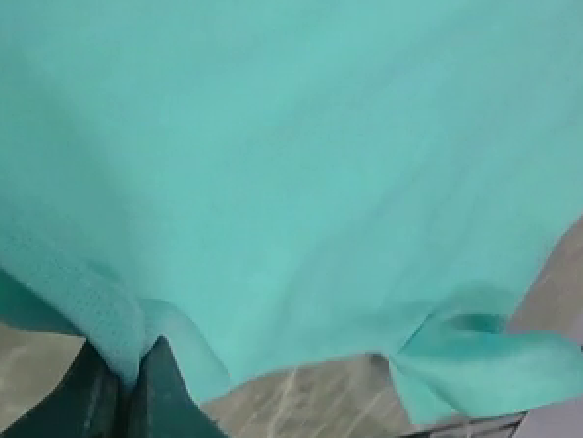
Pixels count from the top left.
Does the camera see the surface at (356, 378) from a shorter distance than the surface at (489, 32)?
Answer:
No
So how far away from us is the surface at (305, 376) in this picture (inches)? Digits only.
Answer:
16.3
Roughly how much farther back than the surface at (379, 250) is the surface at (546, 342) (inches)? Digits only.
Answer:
4.6
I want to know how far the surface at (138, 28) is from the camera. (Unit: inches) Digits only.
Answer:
8.3
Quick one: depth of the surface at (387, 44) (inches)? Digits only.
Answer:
11.9
